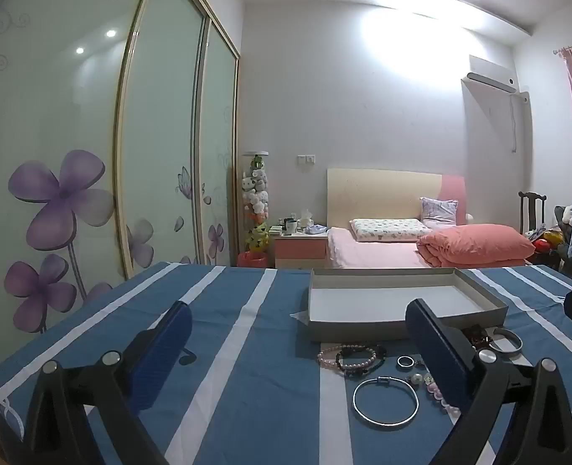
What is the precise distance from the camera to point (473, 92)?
196.9 cm

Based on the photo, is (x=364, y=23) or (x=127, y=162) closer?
(x=127, y=162)

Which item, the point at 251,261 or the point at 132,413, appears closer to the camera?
the point at 132,413

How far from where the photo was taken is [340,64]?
210.9 cm

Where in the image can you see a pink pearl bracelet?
(345, 356)

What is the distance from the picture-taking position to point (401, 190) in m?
2.225

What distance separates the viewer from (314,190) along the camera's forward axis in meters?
2.381

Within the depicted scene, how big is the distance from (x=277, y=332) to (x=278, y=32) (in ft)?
9.266

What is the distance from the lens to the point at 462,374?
53mm

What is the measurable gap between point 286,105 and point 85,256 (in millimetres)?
2152

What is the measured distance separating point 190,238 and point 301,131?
1434 mm

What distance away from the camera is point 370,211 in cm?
228.4

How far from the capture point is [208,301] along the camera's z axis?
43.3 centimetres

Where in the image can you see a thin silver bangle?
[385, 404]

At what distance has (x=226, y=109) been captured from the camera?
6.746ft

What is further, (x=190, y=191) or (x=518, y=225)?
(x=518, y=225)

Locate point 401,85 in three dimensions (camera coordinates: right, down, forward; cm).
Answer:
(113.6, -147.8, 208.2)

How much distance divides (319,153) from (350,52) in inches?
45.32

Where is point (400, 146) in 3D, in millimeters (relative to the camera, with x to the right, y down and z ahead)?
(1099, -837, 2212)
